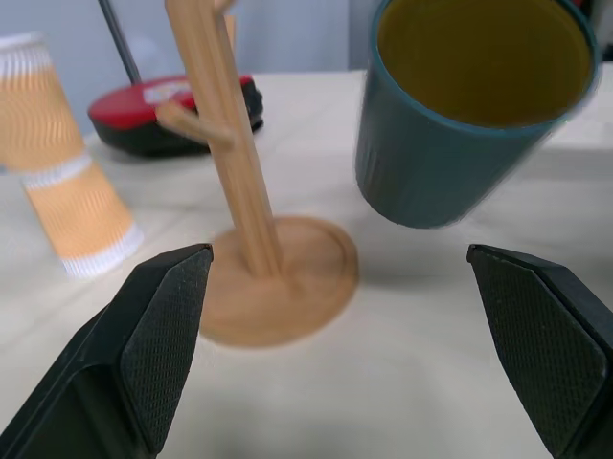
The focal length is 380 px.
- tree post in frame: Y
- range to the mug at pixel [459, 124]: 11.9 centimetres
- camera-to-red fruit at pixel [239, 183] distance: No red fruit in view
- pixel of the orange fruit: Can't see any orange fruit
